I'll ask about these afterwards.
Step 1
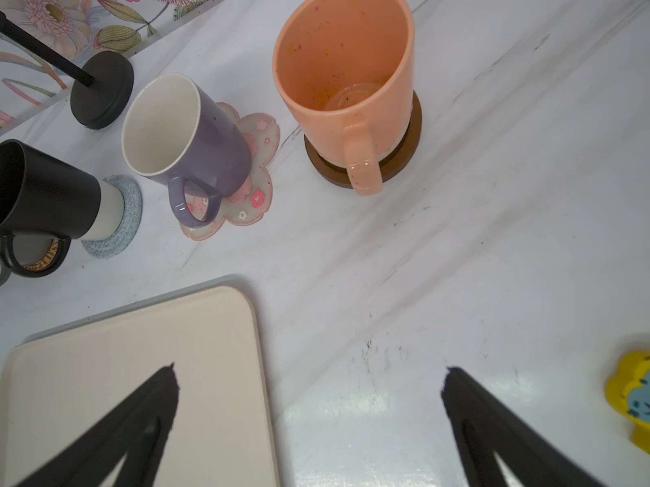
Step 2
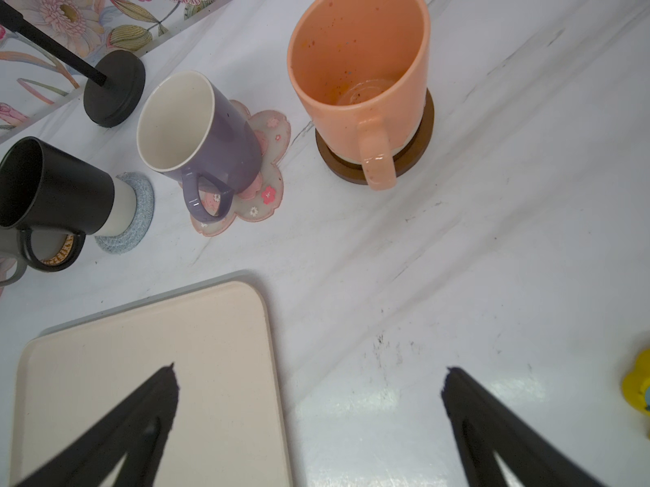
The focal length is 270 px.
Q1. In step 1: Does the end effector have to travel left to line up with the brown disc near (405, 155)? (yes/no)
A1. No

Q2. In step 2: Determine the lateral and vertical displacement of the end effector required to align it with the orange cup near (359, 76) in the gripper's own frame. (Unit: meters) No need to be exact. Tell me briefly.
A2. 0.05 m to the right and 0.09 m up, roughly.

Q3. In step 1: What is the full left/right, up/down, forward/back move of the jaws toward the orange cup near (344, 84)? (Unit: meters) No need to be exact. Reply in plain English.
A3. 0.04 m to the right, 0.09 m up and 0.22 m forward to reach the orange cup near (344, 84).

